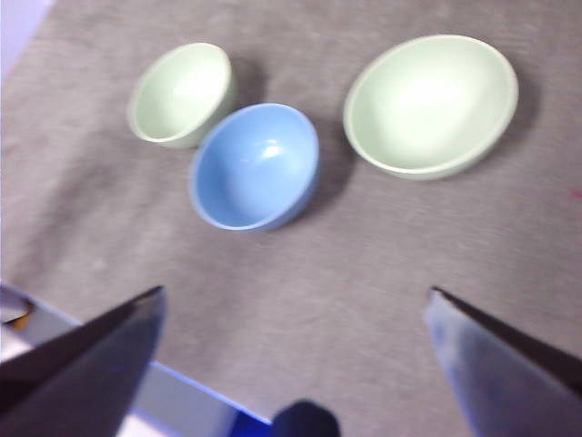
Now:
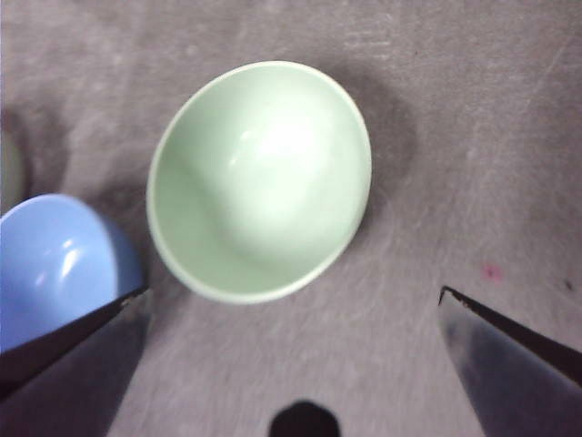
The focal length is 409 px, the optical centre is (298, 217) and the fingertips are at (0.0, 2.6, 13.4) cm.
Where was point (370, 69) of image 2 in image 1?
[513, 59]
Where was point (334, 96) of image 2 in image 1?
[494, 60]
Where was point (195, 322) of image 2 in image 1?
[346, 208]
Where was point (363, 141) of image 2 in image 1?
[509, 93]
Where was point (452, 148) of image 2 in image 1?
[565, 115]
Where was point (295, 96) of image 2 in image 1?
[460, 62]
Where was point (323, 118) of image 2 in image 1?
[478, 79]
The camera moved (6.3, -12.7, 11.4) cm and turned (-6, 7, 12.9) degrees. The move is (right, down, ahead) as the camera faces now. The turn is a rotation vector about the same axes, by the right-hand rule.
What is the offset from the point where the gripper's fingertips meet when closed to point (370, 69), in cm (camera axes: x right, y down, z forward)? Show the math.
Same point in image 1: (513, 59)
Lens distortion: small
Without the rotation = (513, 59) rotated by (6, -7, -12.9) degrees = (418, -22)
Disparity in y = -22 - 69 = -91 px
Pixels from centre = -22 - 217 = -239 px
Depth = (focal length * move down - pixels from centre * move ahead) / disparity = (409 * (-12.7) - (-239) * 11.4) / (-91) = (-5194.3 - (-2724.6)) / (-91) = -2469.7 / (-91) = 27.1 cm
Right of the camera = (x - centre x) * depth / focal length = (370 - 298) * 27.1 / 409 = 4.8 cm
Down from the camera = (y - centre y) * depth / focal length = (69 - 217) * 27.1 / 409 = -9.8 cm
From the fingertips = (right, down, depth) - fingertips = (4.8, -9.8, 27.1) - (0.0, 2.6, 13.4) = (4.8, -12.4, 13.7) cm
Would closing now pinch that exact spot? no
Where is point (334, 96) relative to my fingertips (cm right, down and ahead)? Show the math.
Same point in image 1: (494, 60)
Lens distortion: small
Without the rotation = (494, 60) rotated by (6, -7, -12.9) degrees = (400, -18)
Disparity in y = -18 - 96 = -114 px
Pixels from centre = -18 - 217 = -235 px
Depth = (focal length * move down - pixels from centre * move ahead) / disparity = (409 * (-12.7) - (-235) * 11.4) / (-114) = (-5194.3 - (-2679)) / (-114) = -2515.3 / (-114) = 22.1 cm
Right of the camera = (x - centre x) * depth / focal length = (334 - 298) * 22.1 / 409 = 1.9 cm
Down from the camera = (y - centre y) * depth / focal length = (96 - 217) * 22.1 / 409 = -6.5 cm
From the fingertips = (right, down, depth) - fingertips = (1.9, -6.5, 22.1) - (0.0, 2.6, 13.4) = (1.9, -9.1, 8.7) cm
Would closing now pinch that exact spot? no
